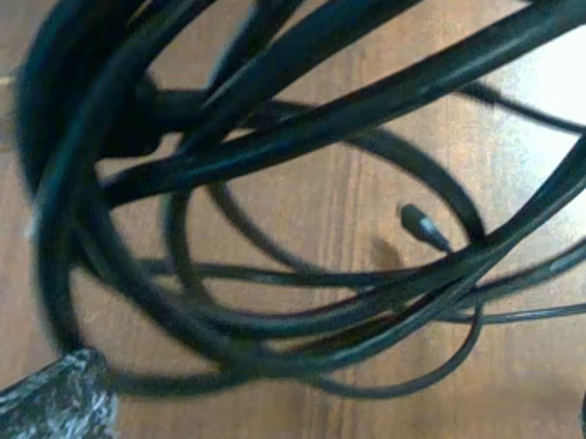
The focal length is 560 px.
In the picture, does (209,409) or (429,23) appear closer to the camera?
(209,409)

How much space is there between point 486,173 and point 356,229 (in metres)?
0.113

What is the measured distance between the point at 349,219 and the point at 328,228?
0.018m

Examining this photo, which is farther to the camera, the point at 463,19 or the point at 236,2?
the point at 236,2

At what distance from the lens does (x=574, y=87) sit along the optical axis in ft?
1.413

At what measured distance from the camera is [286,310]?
43.5 centimetres

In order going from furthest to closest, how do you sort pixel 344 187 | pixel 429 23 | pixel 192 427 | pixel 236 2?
pixel 236 2
pixel 429 23
pixel 344 187
pixel 192 427

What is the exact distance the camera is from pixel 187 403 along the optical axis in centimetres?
43.1

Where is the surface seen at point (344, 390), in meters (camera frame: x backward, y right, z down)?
(-0.402, 0.038, 0.122)

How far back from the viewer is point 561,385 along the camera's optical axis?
1.198 ft

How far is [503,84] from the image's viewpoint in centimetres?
44.8

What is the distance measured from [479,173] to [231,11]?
0.294 meters

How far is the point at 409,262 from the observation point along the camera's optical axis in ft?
1.380

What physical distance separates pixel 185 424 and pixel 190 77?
304 mm

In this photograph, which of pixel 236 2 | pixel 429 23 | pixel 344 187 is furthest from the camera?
pixel 236 2

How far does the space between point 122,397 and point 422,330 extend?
9.12 inches

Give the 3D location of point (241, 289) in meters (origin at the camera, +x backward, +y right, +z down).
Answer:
(-0.449, -0.039, 0.055)

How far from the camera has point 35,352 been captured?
18.85 inches

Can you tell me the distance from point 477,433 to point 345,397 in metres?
0.093

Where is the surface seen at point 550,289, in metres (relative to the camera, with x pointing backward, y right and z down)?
(-0.387, 0.187, 0.051)

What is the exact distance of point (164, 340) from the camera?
453mm

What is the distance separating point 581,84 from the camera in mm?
430
